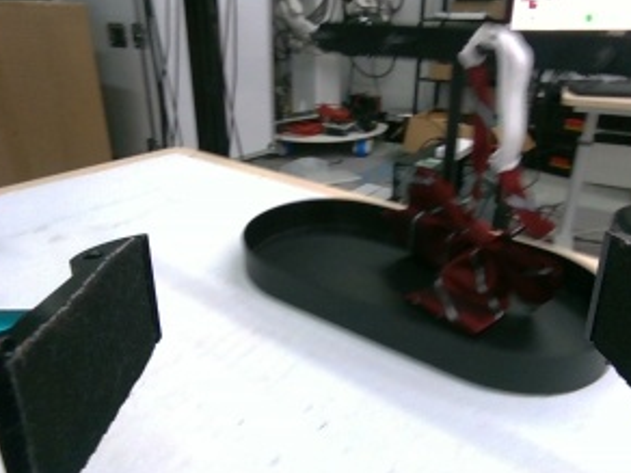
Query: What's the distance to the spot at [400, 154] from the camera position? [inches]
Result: 120.3
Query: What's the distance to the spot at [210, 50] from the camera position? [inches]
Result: 54.5
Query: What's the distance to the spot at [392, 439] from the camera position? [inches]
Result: 9.6
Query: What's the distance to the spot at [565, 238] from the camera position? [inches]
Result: 68.3
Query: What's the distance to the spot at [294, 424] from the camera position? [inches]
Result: 10.0
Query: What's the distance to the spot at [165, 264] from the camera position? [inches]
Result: 16.3
